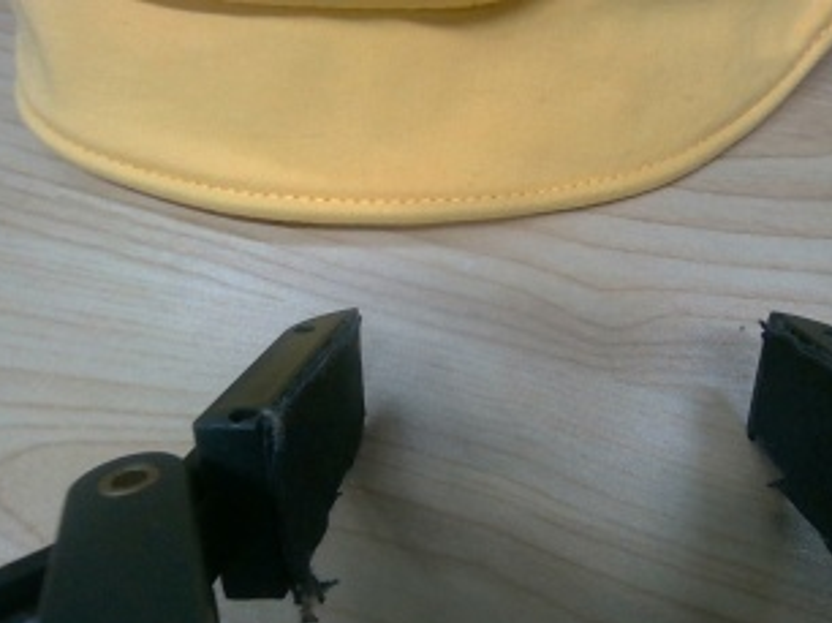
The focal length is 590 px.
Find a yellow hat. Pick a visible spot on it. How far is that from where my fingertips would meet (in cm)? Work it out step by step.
Where the fingertips would meet: at (546, 360), depth ~ 11.2 cm
Yellow hat: at (349, 112), depth ~ 12.2 cm
Forward = object depth - fingertip depth = 12.2 - 11.2 = 1.0 cm
Right of the fingertips ~ -4.0 cm
Down from the fingertips ~ -5.0 cm
Distance = sqrt(forward**2 + right**2 + down**2) = sqrt(1.0**2 + (-4.0)**2 + (-5.0)**2) = 6.5 cm
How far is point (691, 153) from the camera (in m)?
0.132
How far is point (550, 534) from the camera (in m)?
0.097
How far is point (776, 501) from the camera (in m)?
0.100
